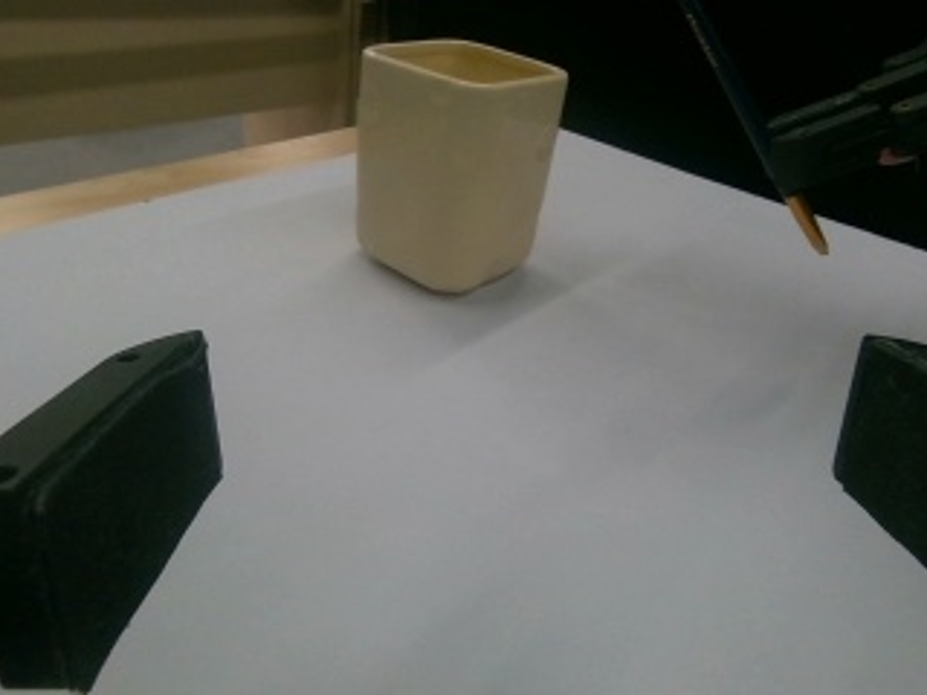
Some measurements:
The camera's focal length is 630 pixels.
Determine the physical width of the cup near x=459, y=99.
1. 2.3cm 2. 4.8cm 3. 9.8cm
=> 3. 9.8cm
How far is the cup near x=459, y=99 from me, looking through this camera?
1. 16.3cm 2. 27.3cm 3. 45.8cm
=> 2. 27.3cm
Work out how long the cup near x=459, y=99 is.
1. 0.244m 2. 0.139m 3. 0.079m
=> 2. 0.139m
